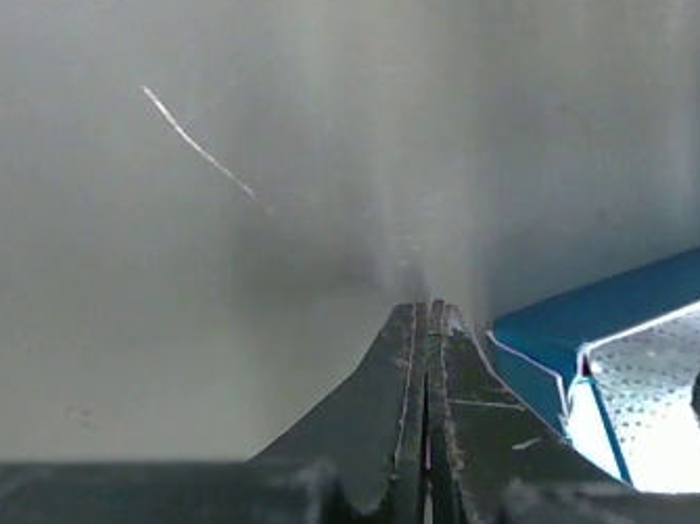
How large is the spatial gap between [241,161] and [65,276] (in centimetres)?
3.6

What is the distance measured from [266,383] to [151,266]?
0.100 feet

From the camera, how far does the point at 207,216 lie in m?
0.149

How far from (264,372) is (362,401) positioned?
5.9 centimetres

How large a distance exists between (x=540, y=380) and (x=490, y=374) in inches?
1.43

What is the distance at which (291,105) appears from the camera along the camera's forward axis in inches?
5.88

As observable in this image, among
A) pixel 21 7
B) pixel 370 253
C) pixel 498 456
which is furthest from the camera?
pixel 370 253

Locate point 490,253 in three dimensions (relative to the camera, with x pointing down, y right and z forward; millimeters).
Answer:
(-2, 29, 164)

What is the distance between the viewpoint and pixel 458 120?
0.519 ft

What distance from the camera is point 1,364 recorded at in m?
0.144

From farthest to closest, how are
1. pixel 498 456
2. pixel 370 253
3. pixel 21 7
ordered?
pixel 370 253 → pixel 21 7 → pixel 498 456

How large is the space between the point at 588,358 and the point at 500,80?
0.060 meters

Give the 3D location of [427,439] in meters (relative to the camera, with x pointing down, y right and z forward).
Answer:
(0.019, 0.009, 0.091)

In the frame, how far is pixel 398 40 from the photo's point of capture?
0.153 metres

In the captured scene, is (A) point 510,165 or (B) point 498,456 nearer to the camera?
(B) point 498,456

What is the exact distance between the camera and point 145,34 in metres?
0.141

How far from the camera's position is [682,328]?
13.2 centimetres

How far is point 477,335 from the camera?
16.6cm

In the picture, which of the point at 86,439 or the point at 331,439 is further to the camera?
the point at 86,439

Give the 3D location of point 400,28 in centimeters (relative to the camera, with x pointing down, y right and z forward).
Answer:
(-4.4, 1.0, 15.2)

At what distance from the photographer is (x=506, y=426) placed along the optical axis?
9.0cm

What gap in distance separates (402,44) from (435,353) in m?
0.065
